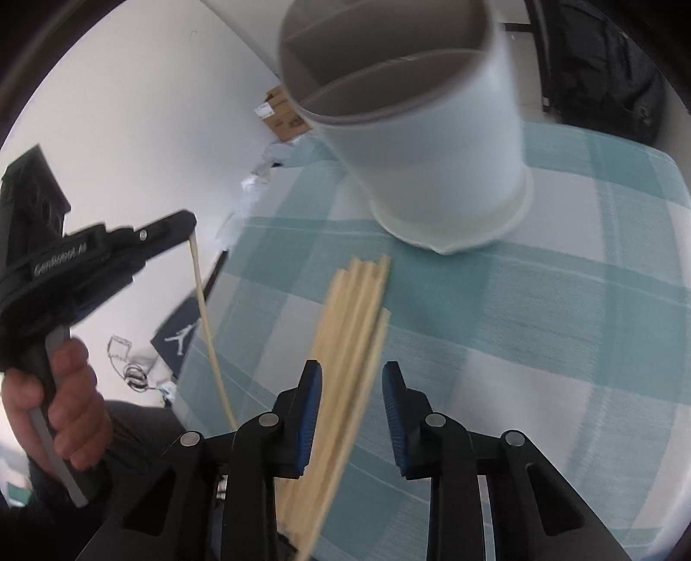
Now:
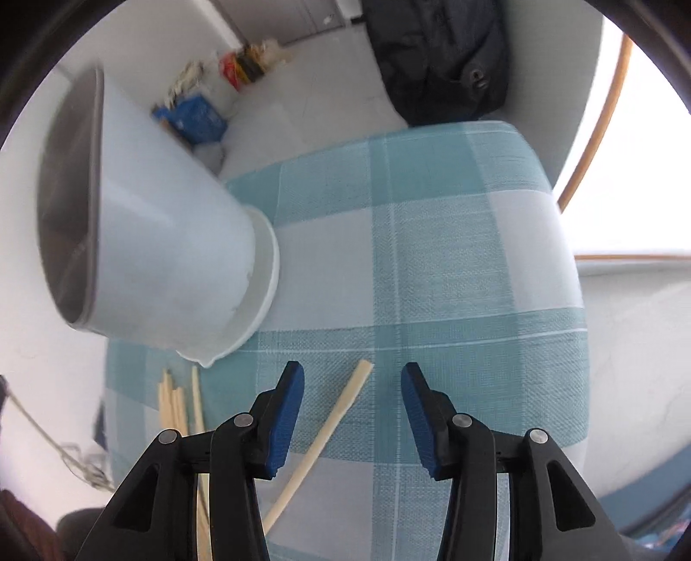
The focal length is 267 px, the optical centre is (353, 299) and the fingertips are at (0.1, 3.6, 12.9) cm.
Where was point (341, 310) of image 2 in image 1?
[580, 244]
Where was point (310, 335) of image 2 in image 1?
[549, 255]
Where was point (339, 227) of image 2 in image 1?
[571, 183]
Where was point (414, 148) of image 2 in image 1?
[617, 149]
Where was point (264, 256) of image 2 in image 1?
[524, 179]
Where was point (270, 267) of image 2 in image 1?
[525, 190]
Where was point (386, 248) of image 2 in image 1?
[607, 210]
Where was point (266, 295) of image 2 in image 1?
[517, 209]
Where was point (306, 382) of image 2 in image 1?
[544, 293]
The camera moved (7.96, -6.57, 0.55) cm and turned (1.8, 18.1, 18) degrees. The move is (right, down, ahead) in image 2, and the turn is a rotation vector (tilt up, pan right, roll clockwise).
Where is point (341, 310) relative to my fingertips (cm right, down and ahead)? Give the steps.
Same point in image 1: (580, 244)
Lens distortion: too large to triangulate
Depth ≈ 13.6 cm
Right of the camera = (x - centre x) · depth / focal length = (341 - 353) · 13.6 / 267 = -0.6 cm
Down from the camera = (y - centre y) · depth / focal length = (310 - 299) · 13.6 / 267 = 0.6 cm
From the fingertips = (right, down, depth) - fingertips = (-0.6, 0.6, 13.6) - (0.1, 3.6, 12.9) = (-0.7, -3.0, 0.7) cm
Is that point where the fingertips would close? no
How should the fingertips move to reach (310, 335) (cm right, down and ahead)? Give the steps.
Same point in image 1: (549, 255)
Lens distortion: too large to triangulate
Depth ≈ 13.7 cm
Right of the camera = (x - centre x) · depth / focal length = (310 - 353) · 13.7 / 267 = -2.2 cm
Down from the camera = (y - centre y) · depth / focal length = (335 - 299) · 13.7 / 267 = 1.8 cm
From the fingertips = (right, down, depth) - fingertips = (-2.2, 1.8, 13.7) - (0.1, 3.6, 12.9) = (-2.3, -1.8, 0.8) cm
Is that point where the fingertips would close? maybe
